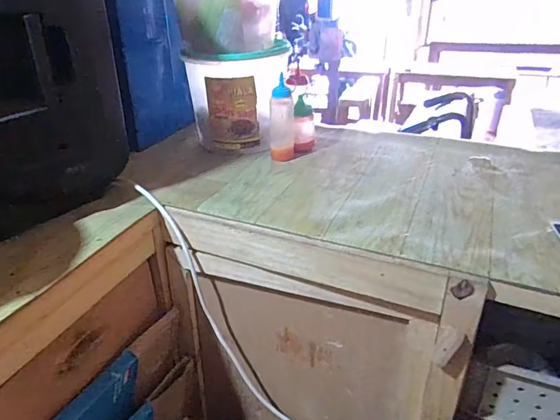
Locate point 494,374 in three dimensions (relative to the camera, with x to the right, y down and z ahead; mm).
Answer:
(366, 282, 800)

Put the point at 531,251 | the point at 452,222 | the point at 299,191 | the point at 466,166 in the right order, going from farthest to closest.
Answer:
the point at 466,166 > the point at 299,191 > the point at 452,222 > the point at 531,251

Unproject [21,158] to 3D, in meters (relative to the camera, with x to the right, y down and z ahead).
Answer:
(-0.439, -0.087, 0.725)

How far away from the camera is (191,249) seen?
86.9cm

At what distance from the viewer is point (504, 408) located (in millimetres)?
827

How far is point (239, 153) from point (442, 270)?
60.9cm

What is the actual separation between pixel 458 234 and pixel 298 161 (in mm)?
417

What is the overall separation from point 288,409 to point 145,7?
1076mm

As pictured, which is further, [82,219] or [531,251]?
[82,219]

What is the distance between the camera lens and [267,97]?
3.402 feet

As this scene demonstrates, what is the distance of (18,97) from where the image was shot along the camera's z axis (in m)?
0.690

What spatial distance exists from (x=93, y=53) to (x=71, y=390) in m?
0.581

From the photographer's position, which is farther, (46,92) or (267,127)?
(267,127)

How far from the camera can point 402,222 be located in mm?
810

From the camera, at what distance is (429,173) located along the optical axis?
99.1 centimetres

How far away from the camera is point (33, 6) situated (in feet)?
2.151

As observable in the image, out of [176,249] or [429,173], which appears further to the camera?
[429,173]

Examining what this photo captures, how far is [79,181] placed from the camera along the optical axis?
80.1 centimetres

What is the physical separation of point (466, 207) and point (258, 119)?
0.499 m

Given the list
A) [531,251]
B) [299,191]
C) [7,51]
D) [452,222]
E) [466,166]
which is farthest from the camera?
[466,166]

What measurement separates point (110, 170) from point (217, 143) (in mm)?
305

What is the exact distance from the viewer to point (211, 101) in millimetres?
1031

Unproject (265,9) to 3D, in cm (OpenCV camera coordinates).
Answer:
(-3.6, -47.3, 104.6)
